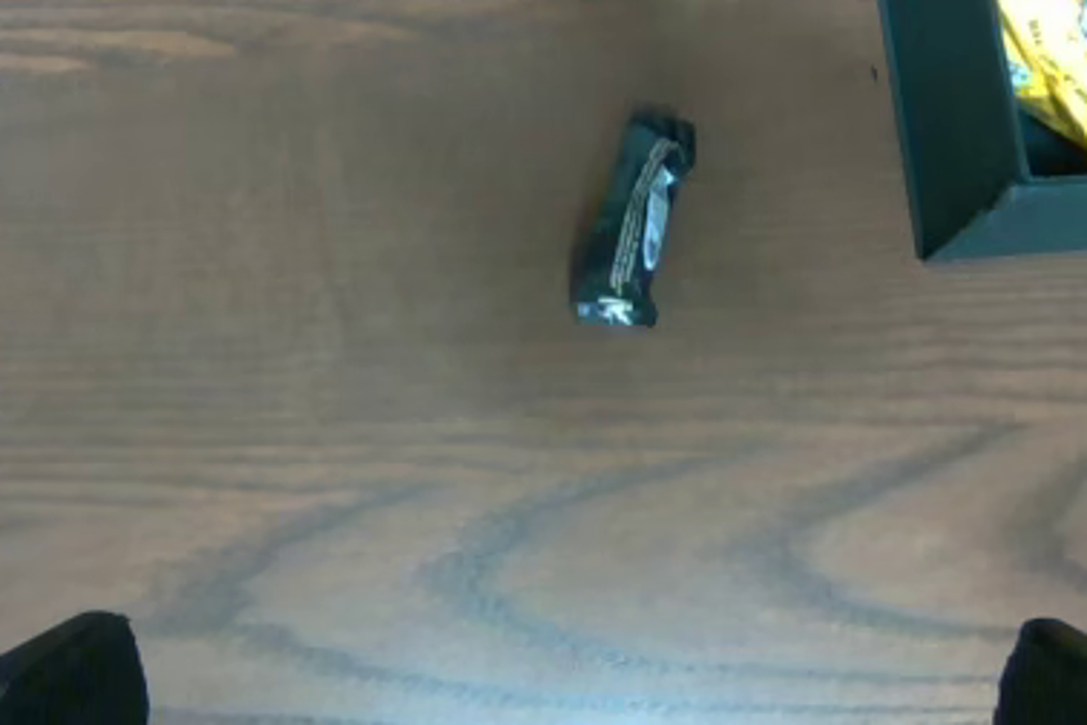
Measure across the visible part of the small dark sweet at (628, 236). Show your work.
True size ~ 8.1 cm
Endpoints: (608, 324), (657, 114)
Apparent size = sqrt((657 - 608)**2 + (324 - 114)**2) = 216 px
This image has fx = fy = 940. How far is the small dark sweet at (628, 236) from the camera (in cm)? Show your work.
Depth = focal length * true size / apparent size = 940 * 8.1 / 216 = 35.2 cm
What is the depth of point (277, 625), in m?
0.33
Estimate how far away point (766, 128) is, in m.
0.37
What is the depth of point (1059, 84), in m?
0.32
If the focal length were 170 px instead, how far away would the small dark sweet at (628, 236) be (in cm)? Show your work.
Depth = focal length * true size / apparent size = 170 * 8.1 / 216 = 6.4 cm
